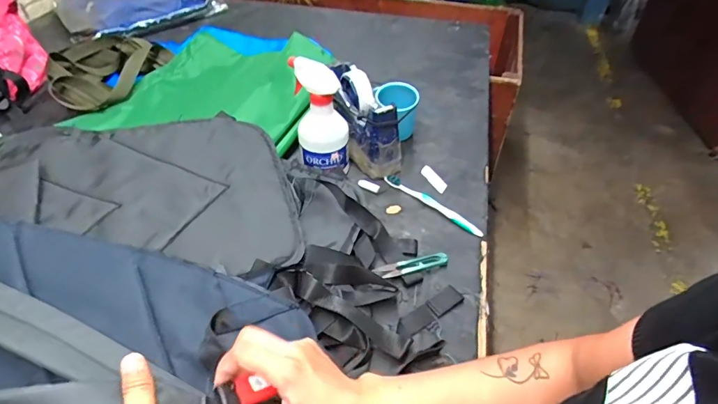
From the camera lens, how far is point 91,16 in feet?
3.326

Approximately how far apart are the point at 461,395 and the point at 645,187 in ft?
6.358

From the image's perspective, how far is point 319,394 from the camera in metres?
0.316

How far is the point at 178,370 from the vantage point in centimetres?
40.9

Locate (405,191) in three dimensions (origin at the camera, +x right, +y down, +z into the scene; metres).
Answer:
(0.074, -0.017, 0.659)

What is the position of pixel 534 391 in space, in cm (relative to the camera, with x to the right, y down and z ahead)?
(14.3, 15.5, 33.7)

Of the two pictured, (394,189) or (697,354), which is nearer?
(697,354)

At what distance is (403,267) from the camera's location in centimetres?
54.3

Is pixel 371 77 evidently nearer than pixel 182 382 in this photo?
No

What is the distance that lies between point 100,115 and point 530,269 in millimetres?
1415

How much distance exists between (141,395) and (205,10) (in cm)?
108.0

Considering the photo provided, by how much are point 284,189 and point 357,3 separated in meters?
1.449

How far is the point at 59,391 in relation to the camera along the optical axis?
0.296 m

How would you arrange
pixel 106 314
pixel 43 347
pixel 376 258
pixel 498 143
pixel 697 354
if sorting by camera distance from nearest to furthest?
1. pixel 697 354
2. pixel 43 347
3. pixel 106 314
4. pixel 376 258
5. pixel 498 143

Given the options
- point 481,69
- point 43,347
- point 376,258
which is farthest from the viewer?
point 481,69

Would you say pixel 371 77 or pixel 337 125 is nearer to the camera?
pixel 337 125

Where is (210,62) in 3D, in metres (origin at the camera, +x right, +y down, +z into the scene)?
(-0.320, -0.300, 0.885)

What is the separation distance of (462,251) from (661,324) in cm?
31.3

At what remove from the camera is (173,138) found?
0.604 m

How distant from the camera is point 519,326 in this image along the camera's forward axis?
1362 mm

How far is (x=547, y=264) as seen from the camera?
1.549m

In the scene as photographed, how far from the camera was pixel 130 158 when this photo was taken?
1.868 ft

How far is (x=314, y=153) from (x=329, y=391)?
15.26 inches
